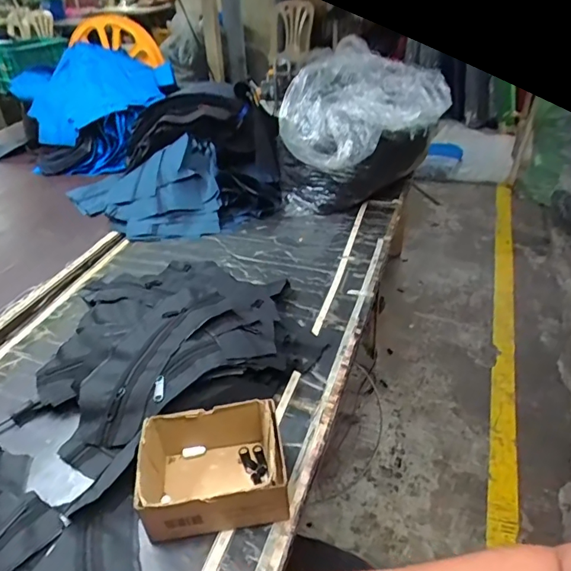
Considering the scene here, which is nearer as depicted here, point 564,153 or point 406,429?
point 406,429

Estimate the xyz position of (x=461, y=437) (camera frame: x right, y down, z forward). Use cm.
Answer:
(54.7, 47.4, 143.7)

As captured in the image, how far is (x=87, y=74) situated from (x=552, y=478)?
181.5cm

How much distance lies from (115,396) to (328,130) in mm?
703

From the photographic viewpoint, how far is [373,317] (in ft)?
5.39

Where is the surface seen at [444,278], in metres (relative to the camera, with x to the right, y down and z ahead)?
(0.696, -0.032, 2.017)

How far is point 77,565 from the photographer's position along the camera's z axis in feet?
1.65

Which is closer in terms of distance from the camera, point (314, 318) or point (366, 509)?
point (314, 318)

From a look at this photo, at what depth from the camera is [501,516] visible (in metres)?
1.24

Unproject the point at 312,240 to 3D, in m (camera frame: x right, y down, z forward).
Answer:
(0.060, -0.099, 1.025)

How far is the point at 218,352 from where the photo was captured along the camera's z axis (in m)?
0.66

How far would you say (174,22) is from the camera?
97.52 inches

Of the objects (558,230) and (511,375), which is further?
(558,230)

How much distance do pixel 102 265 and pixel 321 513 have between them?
0.87 m

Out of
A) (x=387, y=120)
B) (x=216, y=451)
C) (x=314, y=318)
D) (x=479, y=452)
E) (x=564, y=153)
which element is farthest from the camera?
(x=564, y=153)

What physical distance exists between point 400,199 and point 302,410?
0.65 metres

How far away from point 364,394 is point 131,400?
112.0 cm

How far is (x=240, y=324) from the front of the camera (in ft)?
2.33

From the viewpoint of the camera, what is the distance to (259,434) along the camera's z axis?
1.985ft

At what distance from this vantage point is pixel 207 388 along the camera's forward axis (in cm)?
65.2

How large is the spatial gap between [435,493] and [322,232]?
2.711 ft

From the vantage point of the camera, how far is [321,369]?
724 millimetres

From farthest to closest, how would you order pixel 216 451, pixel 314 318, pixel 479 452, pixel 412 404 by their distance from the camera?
1. pixel 412 404
2. pixel 479 452
3. pixel 314 318
4. pixel 216 451
